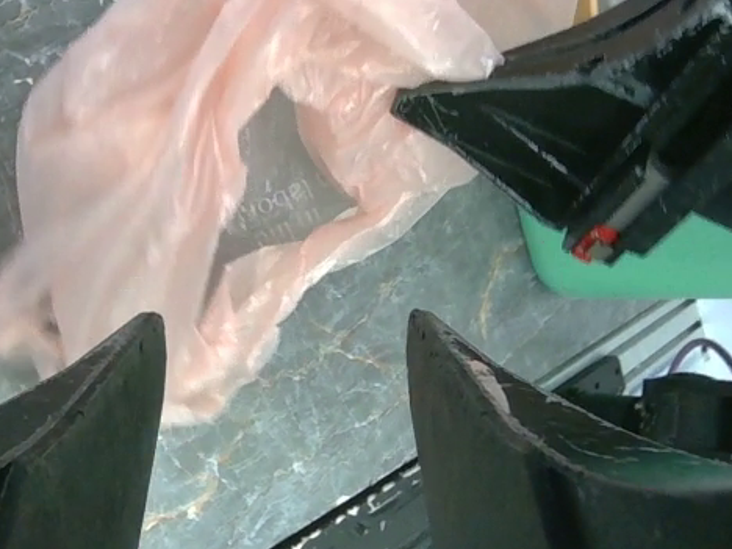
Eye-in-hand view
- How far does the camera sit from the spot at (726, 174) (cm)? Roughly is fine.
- 20 cm
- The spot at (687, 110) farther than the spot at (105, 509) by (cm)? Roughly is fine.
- 11 cm
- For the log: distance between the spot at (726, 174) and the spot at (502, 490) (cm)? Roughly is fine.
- 15 cm
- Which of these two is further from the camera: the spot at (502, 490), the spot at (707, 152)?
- the spot at (707, 152)
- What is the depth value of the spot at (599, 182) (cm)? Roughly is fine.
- 24 cm
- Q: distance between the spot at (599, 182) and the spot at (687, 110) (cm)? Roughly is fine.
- 4 cm
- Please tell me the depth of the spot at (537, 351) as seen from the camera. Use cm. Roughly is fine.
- 60 cm
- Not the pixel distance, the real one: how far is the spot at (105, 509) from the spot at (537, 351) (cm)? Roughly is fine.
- 54 cm
